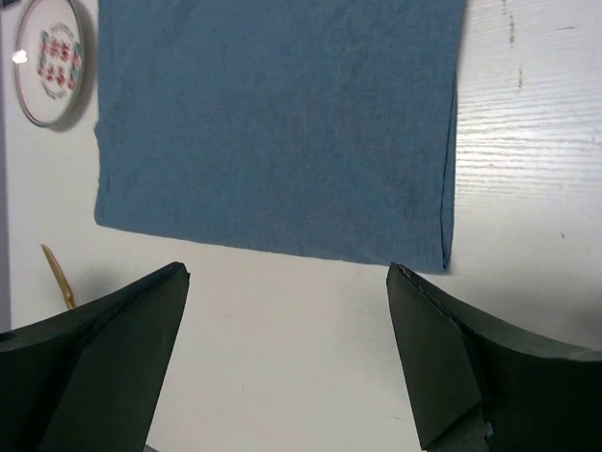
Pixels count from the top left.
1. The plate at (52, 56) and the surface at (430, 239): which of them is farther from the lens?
The plate at (52, 56)
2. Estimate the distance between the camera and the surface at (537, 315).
26.3 centimetres
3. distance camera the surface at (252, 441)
41.0 centimetres
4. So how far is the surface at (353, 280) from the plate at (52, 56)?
58.7 centimetres
